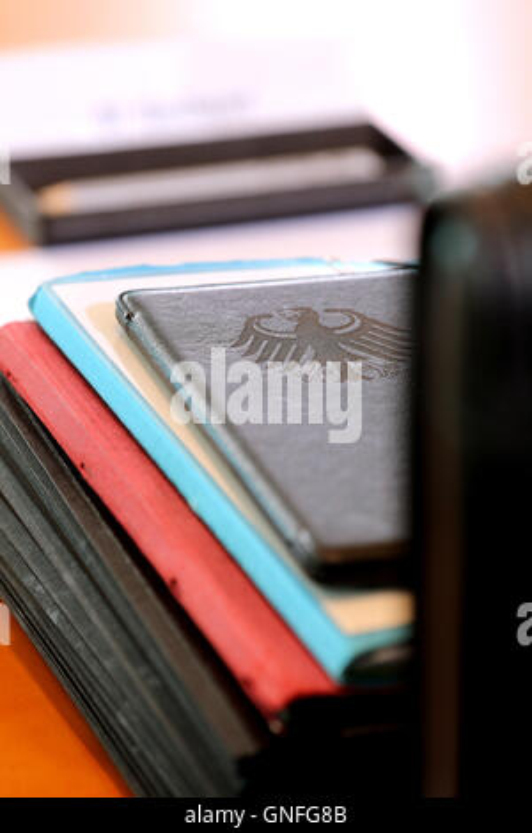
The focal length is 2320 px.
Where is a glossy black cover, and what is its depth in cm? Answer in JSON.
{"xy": [305, 452], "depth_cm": 94.6}
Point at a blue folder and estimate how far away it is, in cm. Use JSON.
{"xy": [197, 479], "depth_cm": 96.8}
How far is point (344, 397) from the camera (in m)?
0.992
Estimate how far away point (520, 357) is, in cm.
79.4
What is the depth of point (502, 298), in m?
0.790
